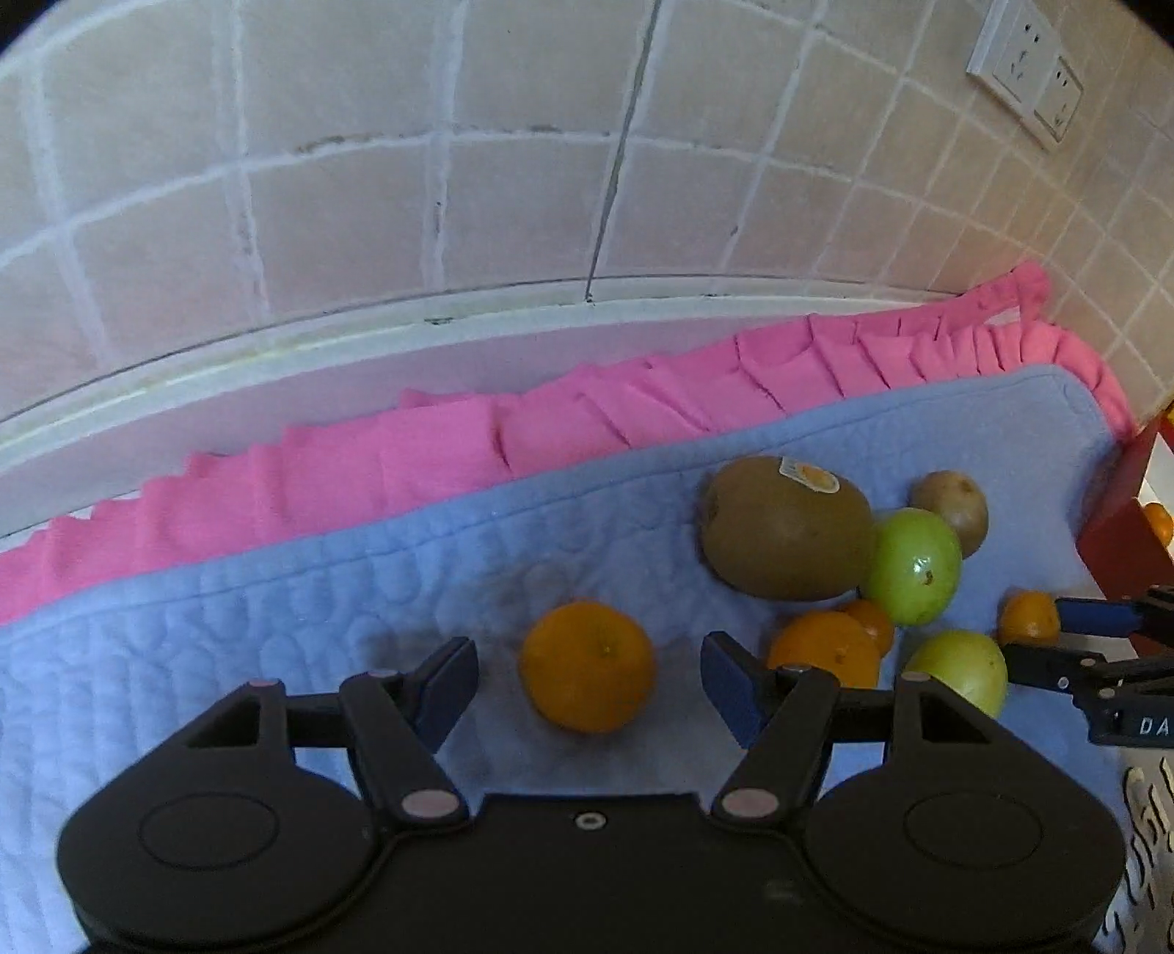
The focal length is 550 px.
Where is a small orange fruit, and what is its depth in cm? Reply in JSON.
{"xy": [588, 660], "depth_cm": 14.6}
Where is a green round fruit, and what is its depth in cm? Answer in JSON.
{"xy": [915, 574], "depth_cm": 18.3}
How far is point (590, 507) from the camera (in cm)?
20.1
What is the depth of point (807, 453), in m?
0.246
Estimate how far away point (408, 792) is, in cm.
6.1
